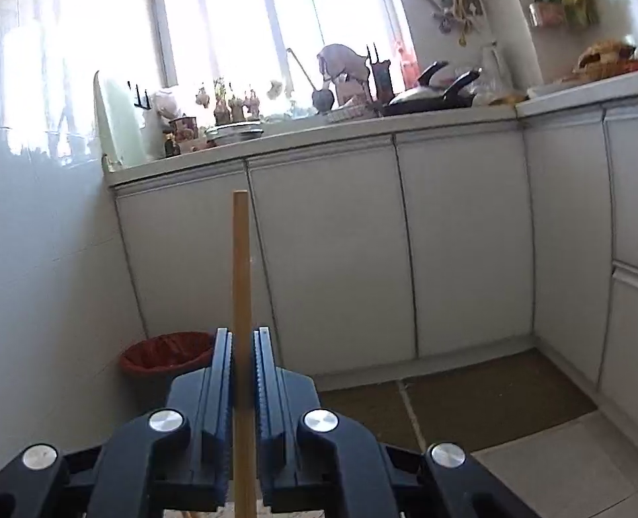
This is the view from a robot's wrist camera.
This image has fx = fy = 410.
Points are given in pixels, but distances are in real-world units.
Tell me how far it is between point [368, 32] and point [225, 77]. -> Around 66.4 centimetres.
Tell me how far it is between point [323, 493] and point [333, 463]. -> Around 0.7 centimetres.
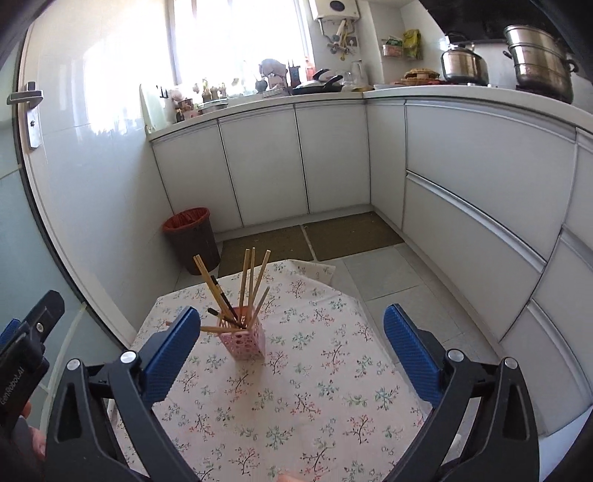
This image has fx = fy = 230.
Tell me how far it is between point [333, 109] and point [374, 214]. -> Around 70.2 centimetres.
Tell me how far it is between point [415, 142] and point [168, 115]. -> Around 146.1 centimetres.
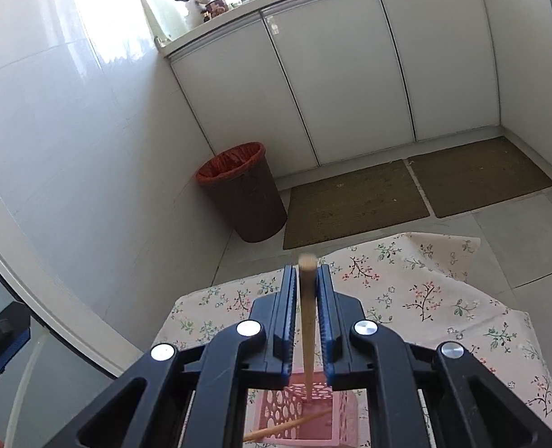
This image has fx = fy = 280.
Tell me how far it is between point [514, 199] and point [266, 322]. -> Around 92.9 centimetres.
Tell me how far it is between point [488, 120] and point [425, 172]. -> Around 37.3 centimetres.
